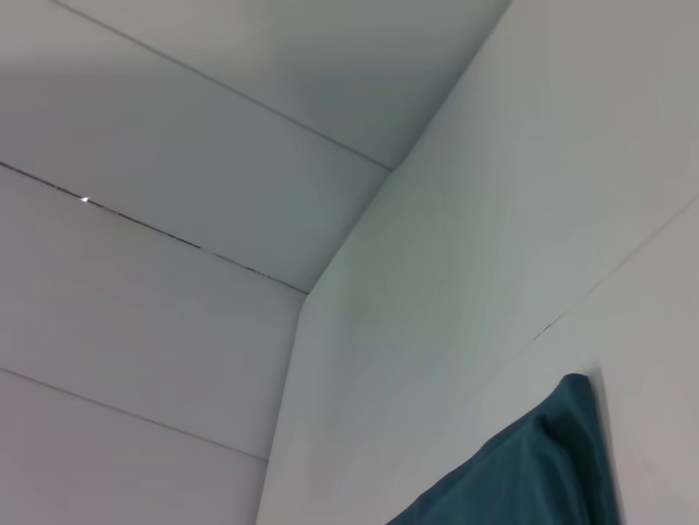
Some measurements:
Looking at this photo, is the surface at (335, 35) farther from the camera than the shirt located at (535, 471)?
(A) Yes
(B) No
=> A
Tell me by how much the surface at (229, 72) is farther from the camera than the surface at (609, 77).
(A) 460 mm
(B) 1564 mm
(C) 692 mm
(D) 1040 mm
=> A
From the camera's point of view, is the surface at (443, 103) more than 2000 mm away?
(A) Yes
(B) No
=> B
Do you think the surface at (378, 340) or the surface at (569, 299) is closer to the camera?
(A) the surface at (378, 340)
(B) the surface at (569, 299)
=> B
depth from camera for the surface at (606, 43)
(A) 1321 mm
(B) 129 mm
(C) 608 mm
(D) 280 mm
=> C
how far is it the shirt located at (535, 471) to the surface at (569, 299)
(A) 426 mm
(B) 236 mm
(C) 130 mm
=> C
